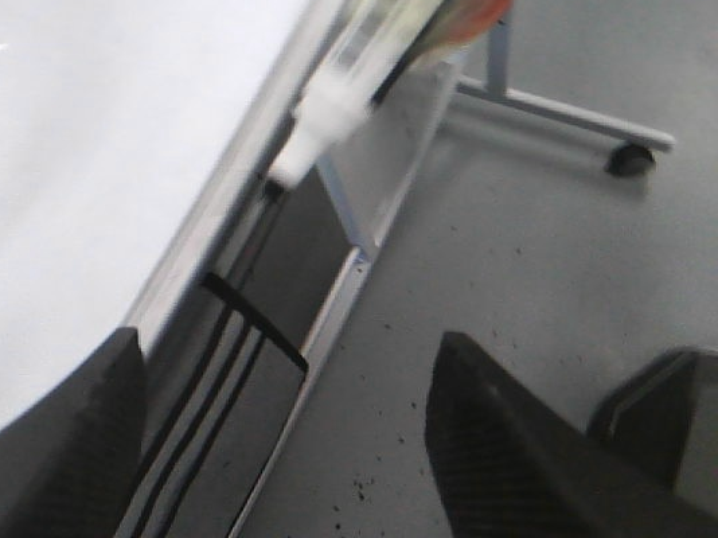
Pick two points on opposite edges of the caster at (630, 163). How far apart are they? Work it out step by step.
True size: about 5.7 cm
Opposite edges: (630, 144), (630, 178)
Size in the image = 178 - 144 = 34 px
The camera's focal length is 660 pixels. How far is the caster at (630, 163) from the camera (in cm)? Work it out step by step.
Distance from the camera = focal length * true size / size in the image = 660 * 5.7 / 34 = 110.6 cm
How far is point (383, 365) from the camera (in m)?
1.095
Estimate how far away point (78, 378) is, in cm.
9.2
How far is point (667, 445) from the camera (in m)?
0.835
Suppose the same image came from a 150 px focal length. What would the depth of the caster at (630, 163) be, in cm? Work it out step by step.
Distance from the camera = focal length * true size / size in the image = 150 * 5.7 / 34 = 25.1 cm
